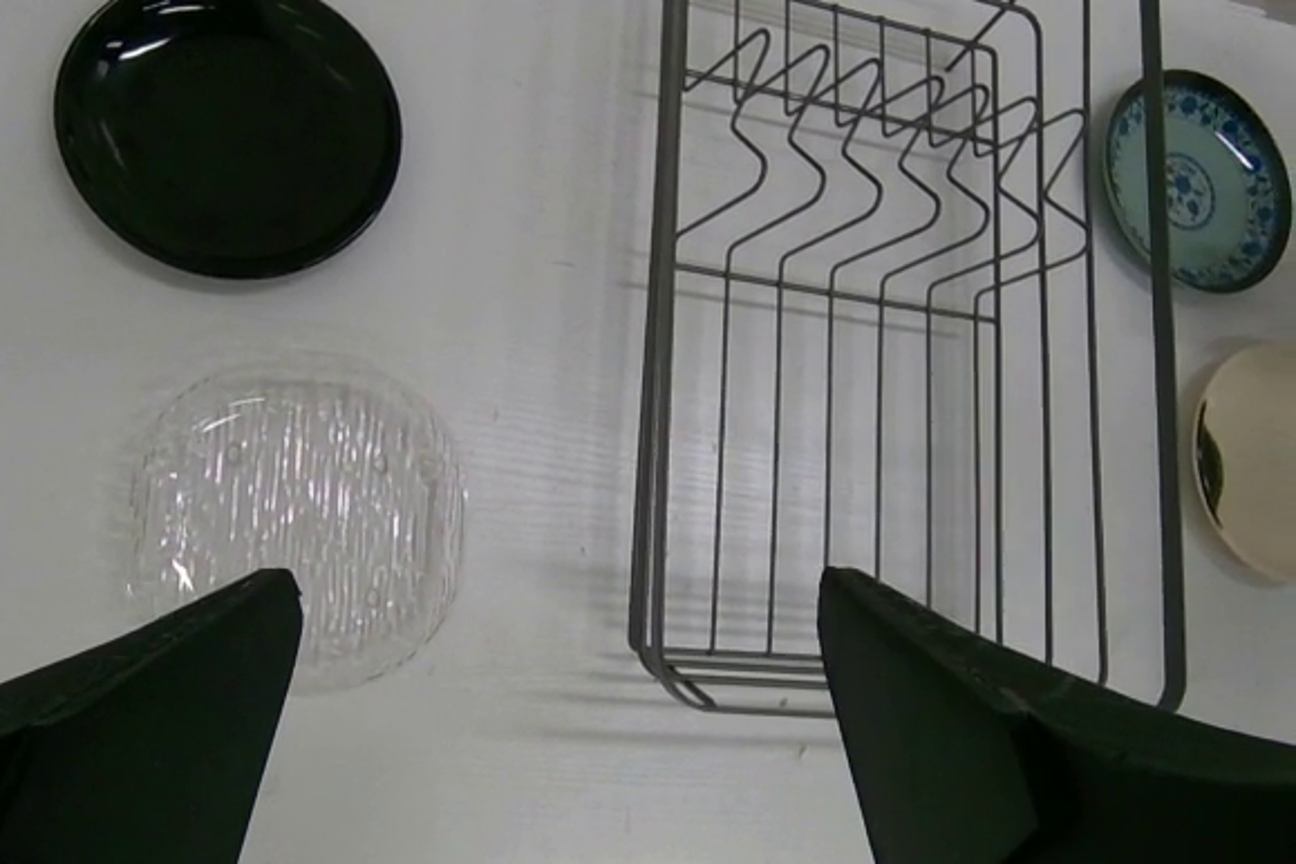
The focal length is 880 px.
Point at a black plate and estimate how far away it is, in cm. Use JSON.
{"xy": [229, 115], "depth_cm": 40.4}
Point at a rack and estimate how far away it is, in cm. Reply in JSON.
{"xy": [871, 395], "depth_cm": 48.1}
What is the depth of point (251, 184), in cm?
40.3
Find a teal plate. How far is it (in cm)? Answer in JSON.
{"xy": [1229, 189], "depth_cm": 57.1}
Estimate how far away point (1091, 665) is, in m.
0.50
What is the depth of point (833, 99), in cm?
49.9
